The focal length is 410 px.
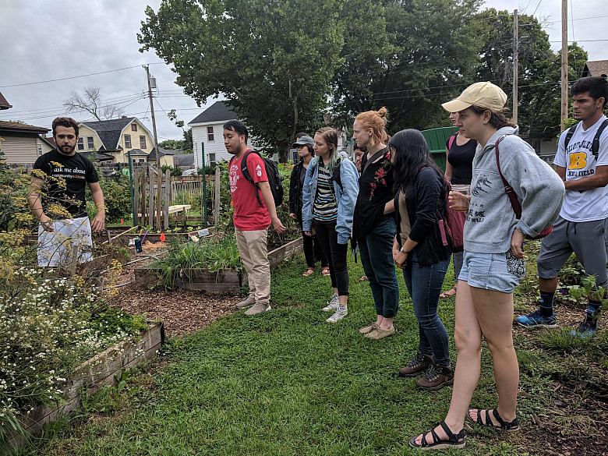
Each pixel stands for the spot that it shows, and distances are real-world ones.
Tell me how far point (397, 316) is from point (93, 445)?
296cm

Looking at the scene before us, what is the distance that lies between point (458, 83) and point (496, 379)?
36457mm

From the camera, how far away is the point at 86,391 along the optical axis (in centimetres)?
279

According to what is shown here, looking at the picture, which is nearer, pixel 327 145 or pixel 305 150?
pixel 327 145

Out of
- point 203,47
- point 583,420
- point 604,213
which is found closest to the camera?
point 583,420

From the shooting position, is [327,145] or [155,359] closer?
[155,359]

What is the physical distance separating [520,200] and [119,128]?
181ft

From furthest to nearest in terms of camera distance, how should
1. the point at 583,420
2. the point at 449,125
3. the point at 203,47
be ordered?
the point at 449,125, the point at 203,47, the point at 583,420

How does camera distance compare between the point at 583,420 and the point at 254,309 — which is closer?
the point at 583,420

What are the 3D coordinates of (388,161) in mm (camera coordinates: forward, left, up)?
(3510, -730, 572)

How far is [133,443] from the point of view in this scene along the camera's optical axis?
2.46m

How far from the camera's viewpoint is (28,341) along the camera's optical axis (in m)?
2.37

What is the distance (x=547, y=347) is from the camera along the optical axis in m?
3.37

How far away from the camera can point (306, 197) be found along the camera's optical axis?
5.05 metres

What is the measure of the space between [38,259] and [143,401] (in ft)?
5.23

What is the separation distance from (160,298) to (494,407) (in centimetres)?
420

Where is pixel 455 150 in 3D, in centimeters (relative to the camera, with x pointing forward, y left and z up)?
(415, -155, 79)

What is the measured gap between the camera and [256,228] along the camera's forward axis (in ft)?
15.1

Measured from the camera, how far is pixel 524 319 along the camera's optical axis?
12.7 ft

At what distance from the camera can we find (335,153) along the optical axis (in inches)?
179

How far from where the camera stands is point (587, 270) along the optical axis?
3416mm

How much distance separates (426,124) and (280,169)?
3094cm

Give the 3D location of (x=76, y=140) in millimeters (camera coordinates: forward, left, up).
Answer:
(4320, 2421, 927)
